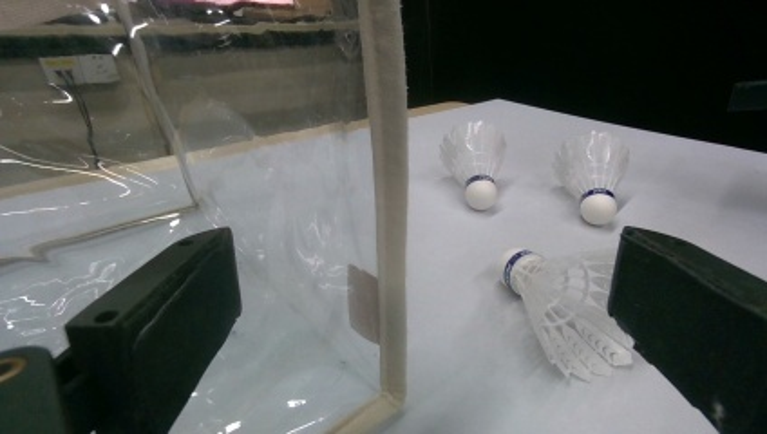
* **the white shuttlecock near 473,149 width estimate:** 2.1in
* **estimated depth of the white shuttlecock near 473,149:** 13.5in
